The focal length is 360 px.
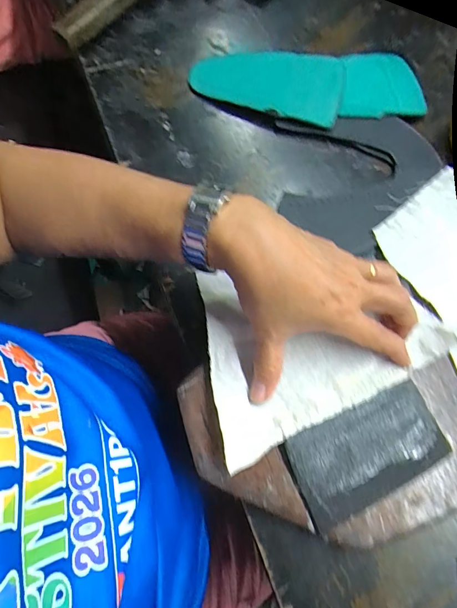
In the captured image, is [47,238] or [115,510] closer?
[115,510]

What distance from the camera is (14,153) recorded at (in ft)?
0.87

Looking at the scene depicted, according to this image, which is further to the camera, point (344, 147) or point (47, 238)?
point (344, 147)

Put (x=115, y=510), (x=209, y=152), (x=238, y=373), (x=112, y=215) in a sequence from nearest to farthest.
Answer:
(x=115, y=510) < (x=112, y=215) < (x=238, y=373) < (x=209, y=152)

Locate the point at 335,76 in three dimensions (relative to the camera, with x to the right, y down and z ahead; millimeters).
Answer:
(109, -233, 368)

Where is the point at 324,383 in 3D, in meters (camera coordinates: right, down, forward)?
(0.074, 0.062, 0.277)

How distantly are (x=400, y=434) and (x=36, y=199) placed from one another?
31.6cm

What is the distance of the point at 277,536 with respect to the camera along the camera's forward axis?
0.26m

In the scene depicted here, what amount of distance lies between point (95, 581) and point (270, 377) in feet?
0.50

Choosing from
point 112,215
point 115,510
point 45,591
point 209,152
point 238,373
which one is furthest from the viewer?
point 209,152

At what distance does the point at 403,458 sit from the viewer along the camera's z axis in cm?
25.9

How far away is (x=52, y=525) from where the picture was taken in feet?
0.56

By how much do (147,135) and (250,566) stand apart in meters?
0.48

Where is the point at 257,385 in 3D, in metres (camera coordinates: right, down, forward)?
(0.021, 0.061, 0.267)

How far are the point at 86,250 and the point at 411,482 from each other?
290 mm

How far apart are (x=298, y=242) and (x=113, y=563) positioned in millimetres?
209

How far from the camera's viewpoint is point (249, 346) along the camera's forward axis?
28.0 cm

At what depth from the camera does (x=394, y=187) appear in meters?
0.35

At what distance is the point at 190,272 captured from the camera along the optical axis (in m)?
0.33

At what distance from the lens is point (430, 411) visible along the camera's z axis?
27.3 centimetres

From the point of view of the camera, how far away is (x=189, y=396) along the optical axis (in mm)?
273

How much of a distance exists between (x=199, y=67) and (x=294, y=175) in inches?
6.31

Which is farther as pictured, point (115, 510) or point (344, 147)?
point (344, 147)
